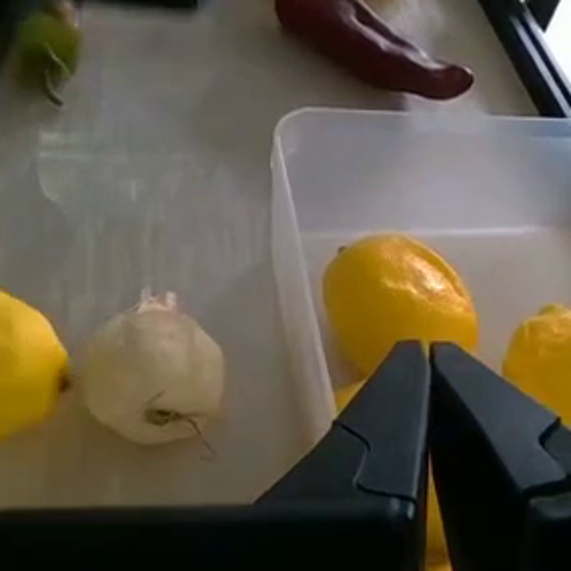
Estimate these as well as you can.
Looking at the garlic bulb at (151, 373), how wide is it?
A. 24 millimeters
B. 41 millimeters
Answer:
B.
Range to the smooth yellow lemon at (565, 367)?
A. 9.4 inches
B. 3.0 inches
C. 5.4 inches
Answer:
A.
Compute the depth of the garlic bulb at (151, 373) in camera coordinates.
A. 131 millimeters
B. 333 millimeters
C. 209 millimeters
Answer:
C.
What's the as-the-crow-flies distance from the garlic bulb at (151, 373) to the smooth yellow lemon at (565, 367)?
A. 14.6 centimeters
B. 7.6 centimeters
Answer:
A.
